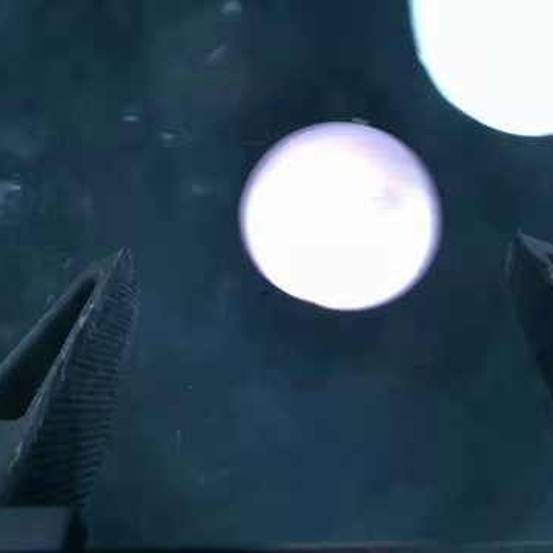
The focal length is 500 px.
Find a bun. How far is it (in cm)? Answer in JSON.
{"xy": [340, 215], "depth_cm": 16.8}
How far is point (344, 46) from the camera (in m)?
0.184
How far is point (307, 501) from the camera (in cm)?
25.8
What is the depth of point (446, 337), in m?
0.236
